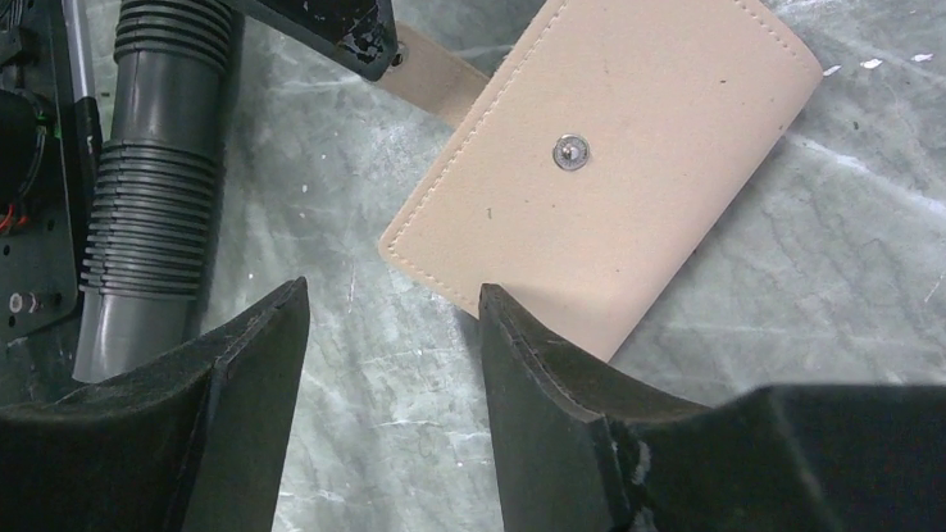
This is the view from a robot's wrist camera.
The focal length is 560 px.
Q: What distance along the pointing axis separates the jaws from the tan fold-over card holder at (656, 67)? Give it in m. No need to be exact. Answer in JSON.
A: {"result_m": 0.04}
Q: The tan fold-over card holder at (656, 67) is on the left or the right of the end effector? Answer in JSON.
A: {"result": "right"}
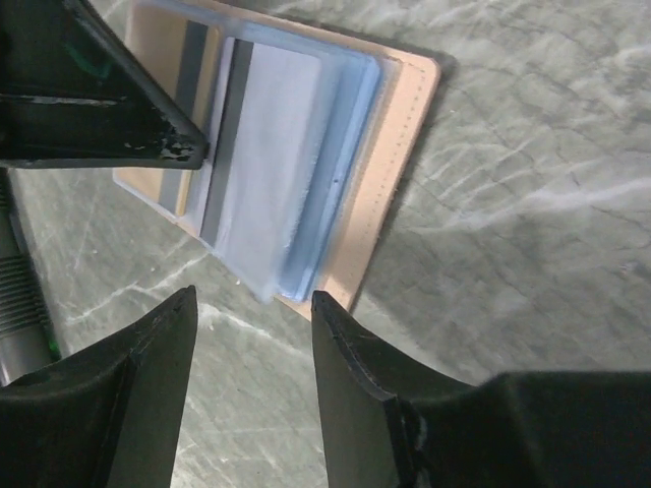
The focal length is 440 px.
Q: What distance along the pointing axis separates the jaws from the wallet? Give it in m. No need to be exact. Answer in JSON.
A: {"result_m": 0.05}
Q: The wallet is on the left or the right of the end effector? Answer in JSON.
A: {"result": "right"}
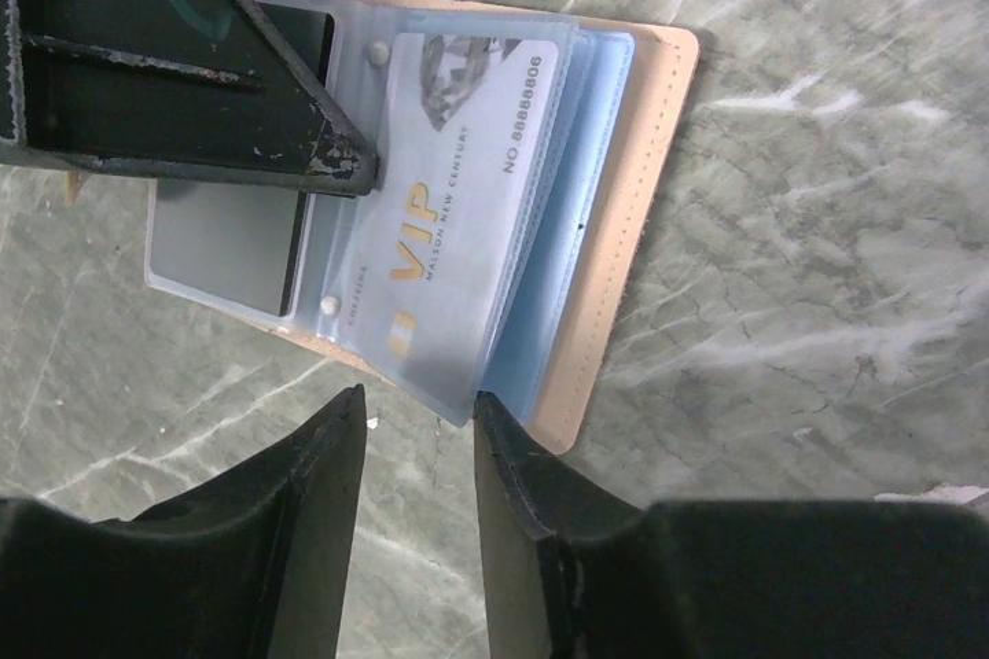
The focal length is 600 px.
Q: What distance along the pointing axis separates the jaws from the tan fold-over card holder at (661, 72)? Give it in m. No need to be exact. Answer in JSON.
A: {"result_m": 0.05}
Q: The tan fold-over card holder is on the left or the right of the end effector? Answer in JSON.
A: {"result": "right"}
